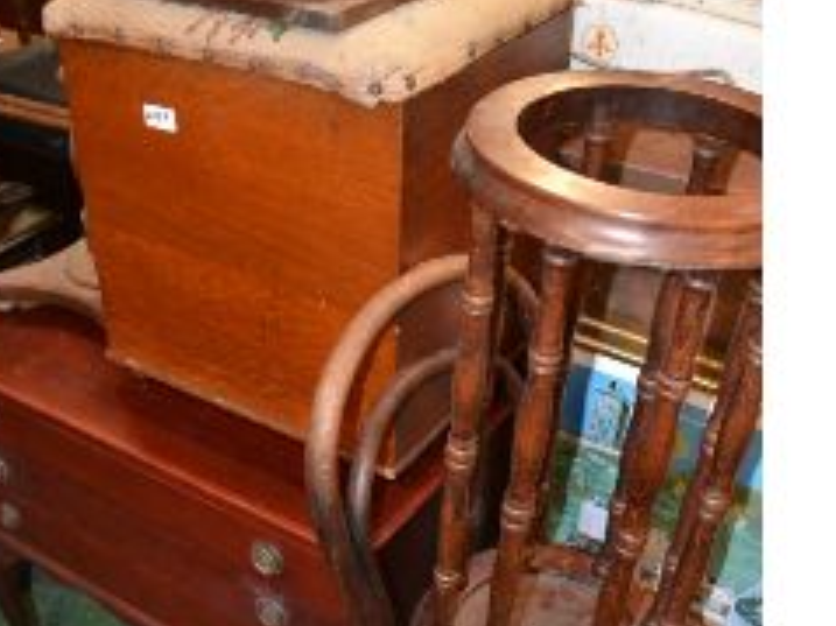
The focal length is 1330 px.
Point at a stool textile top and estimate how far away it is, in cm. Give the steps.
Location: (327, 54)
Edges: (54, 33), (571, 5)
Size in the image = sqrt((571 - 54)^2 + (33 - 5)^2) = 518 px
Physical size ≈ 45.6 cm
Depth = focal length * physical size / size in the image = 1330 * 45.6 / 518 = 117.1 cm
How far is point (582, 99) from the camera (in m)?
1.086
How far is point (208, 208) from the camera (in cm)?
130.5
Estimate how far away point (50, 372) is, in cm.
156.8
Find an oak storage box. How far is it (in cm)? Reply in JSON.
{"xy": [285, 176], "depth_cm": 122.9}
